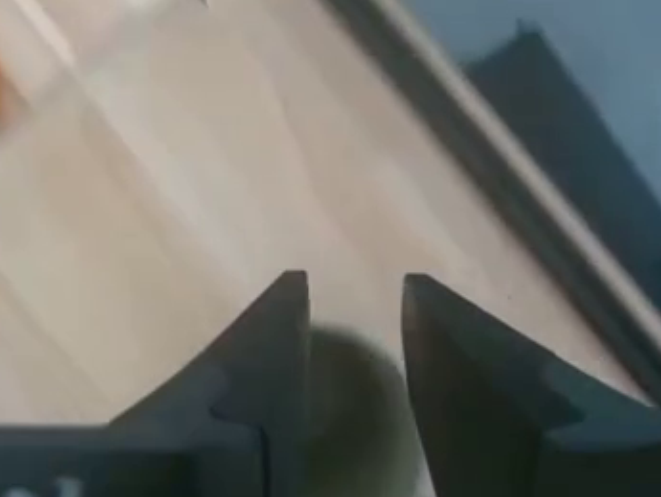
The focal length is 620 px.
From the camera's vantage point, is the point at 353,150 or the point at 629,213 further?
the point at 629,213

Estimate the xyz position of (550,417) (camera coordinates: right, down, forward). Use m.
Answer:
(0.022, 0.017, 0.063)

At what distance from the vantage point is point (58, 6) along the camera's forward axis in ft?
1.262

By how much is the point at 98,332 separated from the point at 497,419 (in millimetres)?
290

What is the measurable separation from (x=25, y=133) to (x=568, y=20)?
1.289 metres

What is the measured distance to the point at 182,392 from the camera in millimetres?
67

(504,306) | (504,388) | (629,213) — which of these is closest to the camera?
(504,388)

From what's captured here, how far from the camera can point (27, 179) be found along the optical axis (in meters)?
0.327

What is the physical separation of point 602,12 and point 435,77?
117.7cm

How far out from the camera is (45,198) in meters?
0.327

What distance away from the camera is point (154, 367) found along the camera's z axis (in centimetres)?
32.3

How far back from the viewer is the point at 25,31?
1.252ft

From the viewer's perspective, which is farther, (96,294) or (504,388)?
(96,294)

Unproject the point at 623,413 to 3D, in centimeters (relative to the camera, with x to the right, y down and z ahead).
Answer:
(2.9, 1.6, 6.5)

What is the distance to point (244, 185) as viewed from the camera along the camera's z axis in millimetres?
336

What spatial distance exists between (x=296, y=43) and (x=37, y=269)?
0.204 meters

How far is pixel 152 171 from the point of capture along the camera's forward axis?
0.332 metres

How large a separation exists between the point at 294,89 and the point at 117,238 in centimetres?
14.0

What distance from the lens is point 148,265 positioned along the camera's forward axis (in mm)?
327

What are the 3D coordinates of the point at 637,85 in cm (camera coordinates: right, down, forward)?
(64.4, -34.4, 133.1)

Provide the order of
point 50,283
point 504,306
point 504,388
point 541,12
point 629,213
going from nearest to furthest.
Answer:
1. point 504,388
2. point 50,283
3. point 504,306
4. point 629,213
5. point 541,12

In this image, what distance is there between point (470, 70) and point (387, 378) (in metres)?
0.599

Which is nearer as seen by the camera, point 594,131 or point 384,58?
point 384,58
